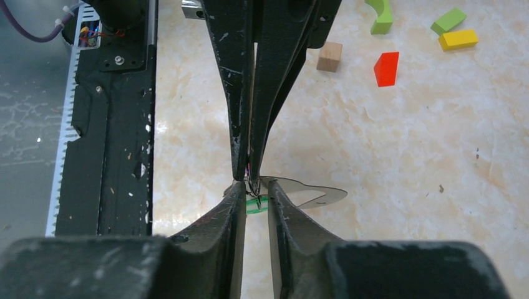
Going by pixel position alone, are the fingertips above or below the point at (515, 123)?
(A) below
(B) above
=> A
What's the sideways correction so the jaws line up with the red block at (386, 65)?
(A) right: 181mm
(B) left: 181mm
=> A
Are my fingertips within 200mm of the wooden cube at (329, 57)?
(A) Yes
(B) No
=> B
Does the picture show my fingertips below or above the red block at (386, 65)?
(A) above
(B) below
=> B
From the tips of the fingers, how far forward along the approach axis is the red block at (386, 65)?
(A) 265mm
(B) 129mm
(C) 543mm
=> A
